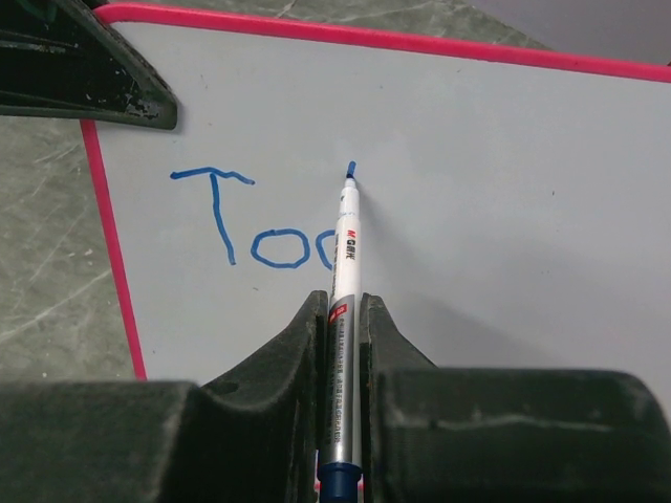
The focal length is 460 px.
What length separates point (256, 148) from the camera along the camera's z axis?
0.20 metres

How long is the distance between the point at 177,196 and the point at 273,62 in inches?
3.06

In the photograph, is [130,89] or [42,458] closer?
[42,458]

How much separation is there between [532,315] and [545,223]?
59 millimetres

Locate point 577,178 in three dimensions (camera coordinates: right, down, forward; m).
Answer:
(0.114, -0.034, 0.205)

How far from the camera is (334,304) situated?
13.5 centimetres

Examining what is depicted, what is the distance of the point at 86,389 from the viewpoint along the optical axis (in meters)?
0.04

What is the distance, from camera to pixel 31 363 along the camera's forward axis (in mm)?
364

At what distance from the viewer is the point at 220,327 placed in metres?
0.26

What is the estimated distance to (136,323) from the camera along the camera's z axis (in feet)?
0.85

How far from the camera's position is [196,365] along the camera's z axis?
274 millimetres

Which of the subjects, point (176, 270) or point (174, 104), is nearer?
point (174, 104)

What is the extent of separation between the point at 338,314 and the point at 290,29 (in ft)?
0.36

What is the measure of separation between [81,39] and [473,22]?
50.1 centimetres

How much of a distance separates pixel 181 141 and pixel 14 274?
27.8 centimetres

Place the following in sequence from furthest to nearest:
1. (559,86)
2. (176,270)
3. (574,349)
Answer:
(574,349) > (176,270) > (559,86)

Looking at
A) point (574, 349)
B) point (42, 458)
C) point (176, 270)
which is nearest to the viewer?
point (42, 458)

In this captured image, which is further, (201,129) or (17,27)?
(201,129)

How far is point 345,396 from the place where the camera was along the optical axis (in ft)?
0.34

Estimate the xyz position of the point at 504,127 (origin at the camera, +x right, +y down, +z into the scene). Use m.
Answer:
(0.074, -0.054, 0.194)

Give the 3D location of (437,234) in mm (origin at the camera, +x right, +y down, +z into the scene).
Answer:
(51, -9, 223)

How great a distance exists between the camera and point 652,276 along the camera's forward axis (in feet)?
0.77

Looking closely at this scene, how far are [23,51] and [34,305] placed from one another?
27.6 cm
